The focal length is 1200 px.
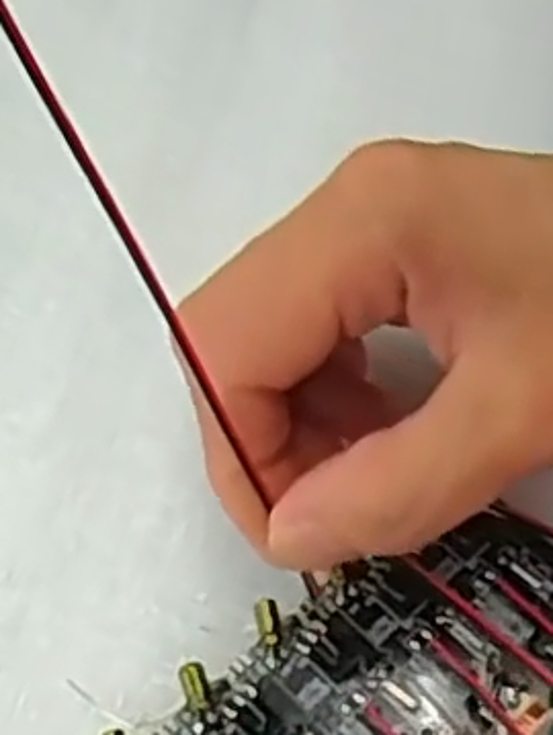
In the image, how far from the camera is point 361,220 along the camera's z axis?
0.174 m

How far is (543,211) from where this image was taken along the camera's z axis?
17.3 cm

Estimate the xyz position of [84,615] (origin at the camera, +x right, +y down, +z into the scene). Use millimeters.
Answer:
(-33, 42, 209)

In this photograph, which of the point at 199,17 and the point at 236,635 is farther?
the point at 199,17

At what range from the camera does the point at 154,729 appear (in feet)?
0.641

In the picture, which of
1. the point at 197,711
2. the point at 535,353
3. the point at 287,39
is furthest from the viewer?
the point at 287,39

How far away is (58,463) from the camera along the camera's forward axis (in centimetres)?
22.5

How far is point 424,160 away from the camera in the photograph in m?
0.177

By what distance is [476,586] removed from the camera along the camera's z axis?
20.6 cm

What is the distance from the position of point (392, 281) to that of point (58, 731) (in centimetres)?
9.0

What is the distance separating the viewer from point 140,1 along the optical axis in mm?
293

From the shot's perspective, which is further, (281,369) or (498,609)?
(498,609)

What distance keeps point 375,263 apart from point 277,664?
0.071 metres

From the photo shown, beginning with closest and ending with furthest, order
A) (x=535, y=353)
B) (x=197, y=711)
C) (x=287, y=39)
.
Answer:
1. (x=535, y=353)
2. (x=197, y=711)
3. (x=287, y=39)

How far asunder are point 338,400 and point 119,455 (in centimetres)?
4.2

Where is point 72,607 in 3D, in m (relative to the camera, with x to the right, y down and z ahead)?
(-0.035, 0.041, 0.210)

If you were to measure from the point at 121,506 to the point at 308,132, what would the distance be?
100mm

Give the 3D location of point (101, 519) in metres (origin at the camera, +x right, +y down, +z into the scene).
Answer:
(-0.031, 0.027, 0.218)

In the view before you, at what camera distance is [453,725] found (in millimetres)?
192

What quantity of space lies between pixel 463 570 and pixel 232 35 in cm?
14.6

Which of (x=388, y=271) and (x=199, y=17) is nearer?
(x=388, y=271)

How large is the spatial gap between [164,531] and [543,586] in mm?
67

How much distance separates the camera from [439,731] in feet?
0.628
